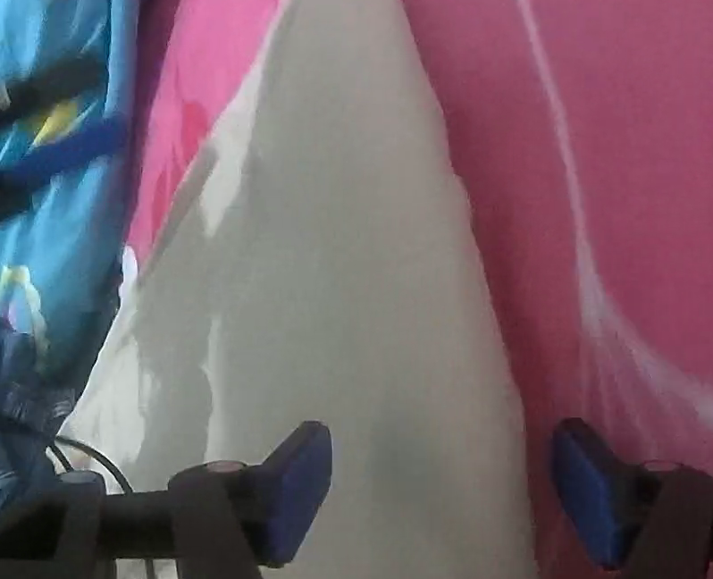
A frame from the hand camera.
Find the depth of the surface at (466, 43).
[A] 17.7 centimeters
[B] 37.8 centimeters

A

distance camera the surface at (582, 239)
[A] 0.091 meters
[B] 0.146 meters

B

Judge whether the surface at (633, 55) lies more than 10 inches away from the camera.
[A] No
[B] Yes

A

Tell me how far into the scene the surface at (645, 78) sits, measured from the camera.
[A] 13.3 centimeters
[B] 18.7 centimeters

A

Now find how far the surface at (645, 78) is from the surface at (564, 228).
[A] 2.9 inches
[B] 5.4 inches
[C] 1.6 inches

C

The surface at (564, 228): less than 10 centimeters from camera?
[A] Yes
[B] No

B

